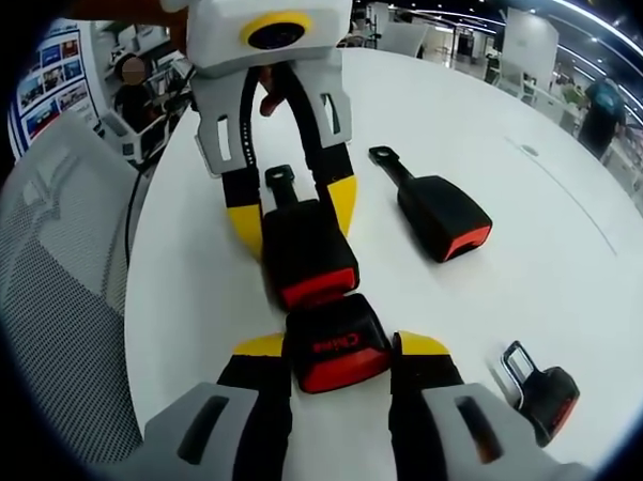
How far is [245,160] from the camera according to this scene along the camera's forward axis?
0.121m

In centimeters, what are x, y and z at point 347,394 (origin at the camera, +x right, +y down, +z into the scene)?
(1.3, 8.7, 10.5)

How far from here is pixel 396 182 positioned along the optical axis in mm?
204

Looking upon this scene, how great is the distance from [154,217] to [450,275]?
30.5 centimetres

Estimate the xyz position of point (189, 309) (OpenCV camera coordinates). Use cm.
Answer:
(-10.0, 5.2, 14.5)

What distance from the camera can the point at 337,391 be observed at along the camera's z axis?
4.22 inches

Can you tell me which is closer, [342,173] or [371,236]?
[342,173]

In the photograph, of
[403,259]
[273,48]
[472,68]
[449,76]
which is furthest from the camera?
[472,68]

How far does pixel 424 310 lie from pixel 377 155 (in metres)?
0.171

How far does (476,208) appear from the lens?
141 millimetres

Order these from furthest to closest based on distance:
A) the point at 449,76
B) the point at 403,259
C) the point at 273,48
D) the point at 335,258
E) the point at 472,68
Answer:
the point at 472,68 → the point at 449,76 → the point at 403,259 → the point at 335,258 → the point at 273,48

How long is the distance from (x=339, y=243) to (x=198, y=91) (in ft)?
0.411

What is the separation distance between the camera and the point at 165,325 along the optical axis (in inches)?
5.37

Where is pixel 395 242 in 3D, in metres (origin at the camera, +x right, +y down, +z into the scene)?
(0.056, 0.001, 0.166)

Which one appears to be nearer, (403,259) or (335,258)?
(335,258)

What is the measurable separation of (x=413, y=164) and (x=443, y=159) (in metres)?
0.045

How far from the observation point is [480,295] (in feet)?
0.426

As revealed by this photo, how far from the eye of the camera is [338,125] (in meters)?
0.130

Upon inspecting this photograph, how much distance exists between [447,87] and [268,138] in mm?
572

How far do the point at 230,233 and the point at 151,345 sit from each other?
0.121 m

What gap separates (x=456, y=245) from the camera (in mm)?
133

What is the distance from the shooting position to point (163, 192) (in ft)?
0.800

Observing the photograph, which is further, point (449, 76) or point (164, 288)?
point (449, 76)
